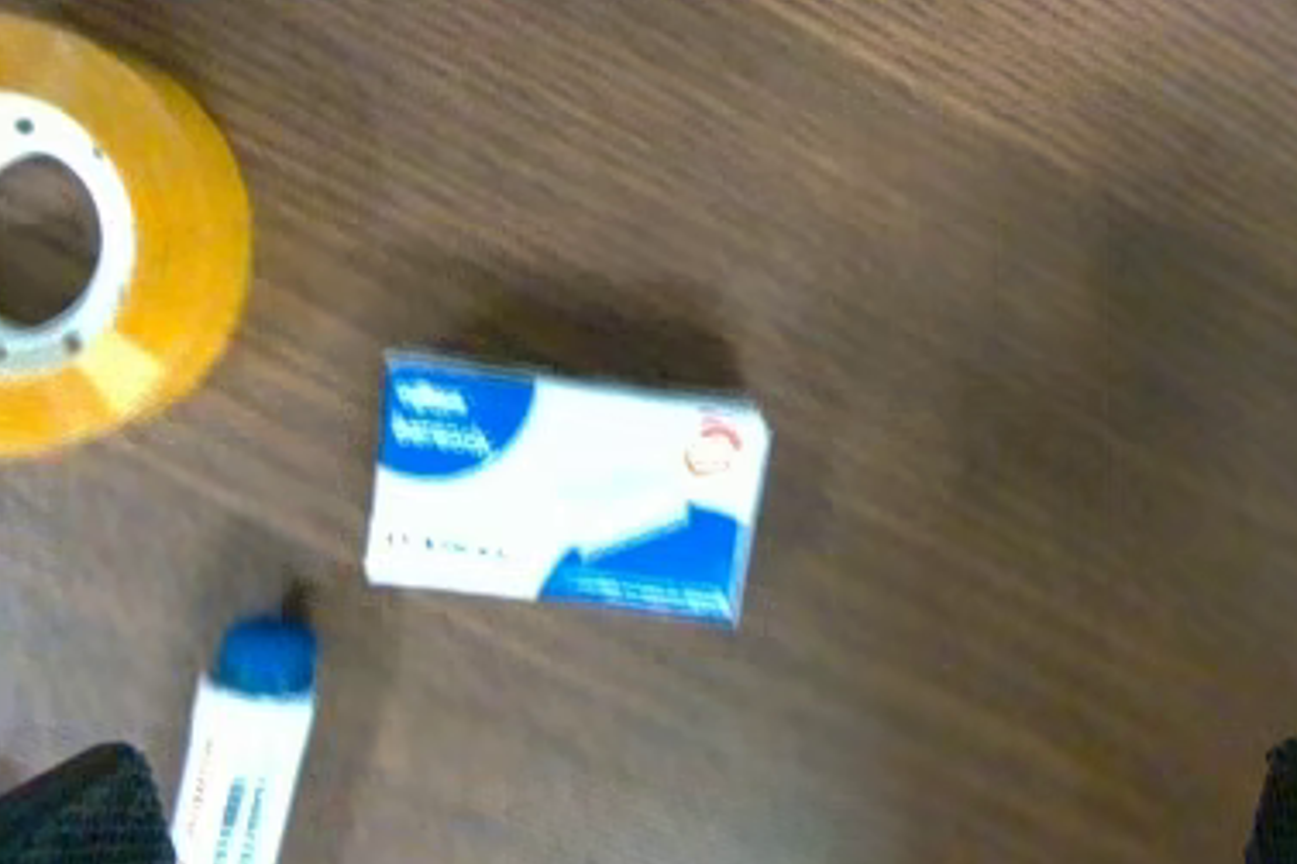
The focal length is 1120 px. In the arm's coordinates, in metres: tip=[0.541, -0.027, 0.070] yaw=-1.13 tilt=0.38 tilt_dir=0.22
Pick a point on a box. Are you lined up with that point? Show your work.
Box: pixel (565, 490)
Where the gripper would land: (678, 612)
Gap right in the image ~ -0.016 m
Gap up in the image ~ 0.018 m
Image right, in the arm's axes = (cos(yaw), sin(yaw)) = (cos(-1.13), sin(-1.13)) = (0.427, -0.904)
Image up, in the arm's axes = (-sin(yaw), cos(yaw)) = (0.904, 0.427)
Move = gap right * image right + gap up * image up = -0.016 * (0.427, -0.904) + 0.018 * (0.904, 0.427) = (0.009, 0.022) m
Goal = tip + move = (0.541, -0.027) + (0.009, 0.022) = (0.550, -0.005) m
Distance to move = sqrt(0.009**2 + 0.022**2) = 0.024 m
Lined up (within 0.02 m)? 0.024 >= 0.02, so no
